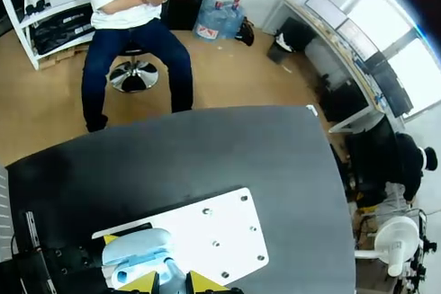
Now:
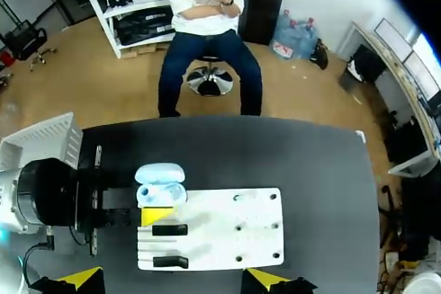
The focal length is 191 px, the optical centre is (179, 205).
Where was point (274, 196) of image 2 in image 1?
[244, 198]
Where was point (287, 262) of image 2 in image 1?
[272, 260]
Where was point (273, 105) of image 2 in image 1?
[204, 90]
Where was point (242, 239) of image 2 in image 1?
[223, 253]
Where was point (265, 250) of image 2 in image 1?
[249, 256]
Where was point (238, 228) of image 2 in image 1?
[217, 244]
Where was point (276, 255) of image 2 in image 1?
[261, 258]
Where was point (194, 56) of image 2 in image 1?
[117, 52]
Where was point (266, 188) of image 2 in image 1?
[234, 191]
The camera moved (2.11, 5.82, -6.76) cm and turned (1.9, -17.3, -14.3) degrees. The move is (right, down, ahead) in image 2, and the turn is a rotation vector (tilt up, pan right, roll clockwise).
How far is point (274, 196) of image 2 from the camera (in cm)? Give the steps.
Same point in image 1: (244, 198)
Lens distortion: too large to triangulate
Depth ≈ 35.8 cm
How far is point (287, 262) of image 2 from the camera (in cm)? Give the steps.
Same point in image 1: (272, 260)
Lens distortion: too large to triangulate
Depth ≈ 34.3 cm
